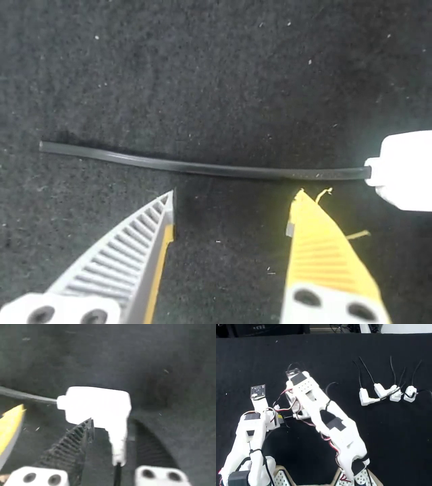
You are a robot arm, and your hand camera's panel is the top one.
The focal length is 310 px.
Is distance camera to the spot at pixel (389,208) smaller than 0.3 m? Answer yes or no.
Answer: Yes.
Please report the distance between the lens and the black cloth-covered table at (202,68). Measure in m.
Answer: 0.124
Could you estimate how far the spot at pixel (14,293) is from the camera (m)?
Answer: 0.136
